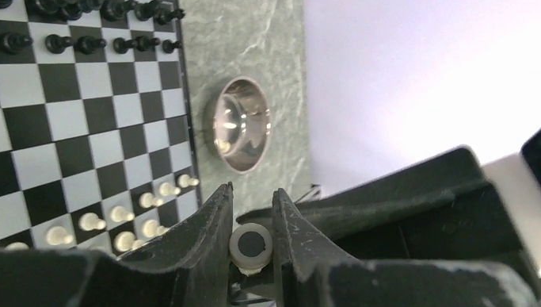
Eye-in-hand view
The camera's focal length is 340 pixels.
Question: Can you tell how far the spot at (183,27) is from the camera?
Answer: approximately 42.7 cm

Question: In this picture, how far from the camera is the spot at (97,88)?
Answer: approximately 31.5 cm

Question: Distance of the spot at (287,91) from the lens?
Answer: approximately 68.3 cm

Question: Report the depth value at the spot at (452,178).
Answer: approximately 16.8 cm

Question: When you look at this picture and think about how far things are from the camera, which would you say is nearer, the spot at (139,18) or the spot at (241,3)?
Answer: the spot at (139,18)

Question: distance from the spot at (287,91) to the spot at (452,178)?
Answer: approximately 53.6 cm

